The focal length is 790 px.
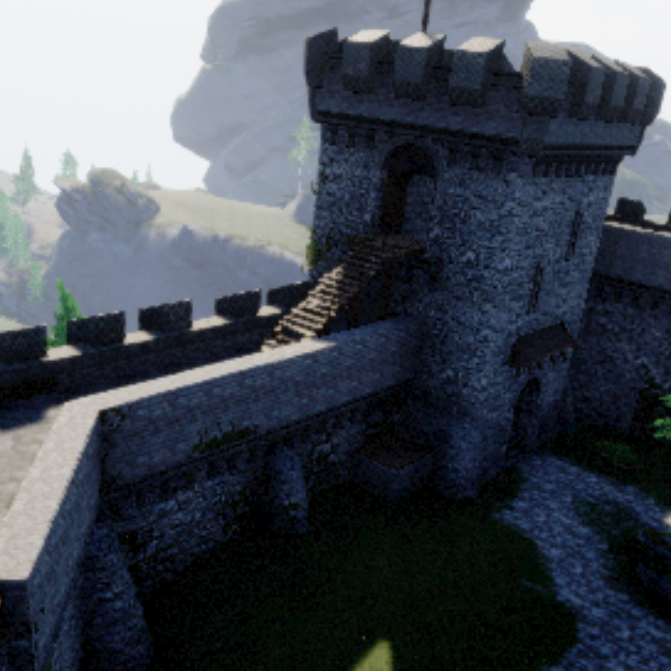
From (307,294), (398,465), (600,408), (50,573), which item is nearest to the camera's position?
(50,573)

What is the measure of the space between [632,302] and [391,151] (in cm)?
1691

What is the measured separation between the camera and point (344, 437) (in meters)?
32.5

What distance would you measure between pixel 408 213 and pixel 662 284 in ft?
44.6

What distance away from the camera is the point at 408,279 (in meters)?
34.4

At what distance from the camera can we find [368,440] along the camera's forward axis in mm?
34109

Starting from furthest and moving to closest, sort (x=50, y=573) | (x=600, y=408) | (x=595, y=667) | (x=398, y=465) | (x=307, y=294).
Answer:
(x=600, y=408) → (x=307, y=294) → (x=398, y=465) → (x=595, y=667) → (x=50, y=573)

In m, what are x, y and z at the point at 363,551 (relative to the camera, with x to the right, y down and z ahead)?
(1.06, 8.05, 28.36)

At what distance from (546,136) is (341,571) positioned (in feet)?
56.4

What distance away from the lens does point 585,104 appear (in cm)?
3102

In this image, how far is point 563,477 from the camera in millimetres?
36286

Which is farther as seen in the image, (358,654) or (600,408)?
(600,408)

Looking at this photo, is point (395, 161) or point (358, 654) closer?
point (358, 654)

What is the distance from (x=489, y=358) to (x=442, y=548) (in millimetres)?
8440

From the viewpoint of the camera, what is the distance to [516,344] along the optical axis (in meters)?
34.3

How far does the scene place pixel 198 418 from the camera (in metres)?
24.7

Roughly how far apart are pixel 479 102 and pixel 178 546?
19219mm

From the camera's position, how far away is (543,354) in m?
35.9

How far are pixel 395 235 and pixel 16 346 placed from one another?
17.1m

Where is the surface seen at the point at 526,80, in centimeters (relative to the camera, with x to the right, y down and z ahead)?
(664, -858, 2930)

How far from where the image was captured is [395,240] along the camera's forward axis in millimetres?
34006

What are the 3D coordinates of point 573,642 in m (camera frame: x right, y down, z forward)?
(7.61, 9.80, 23.87)
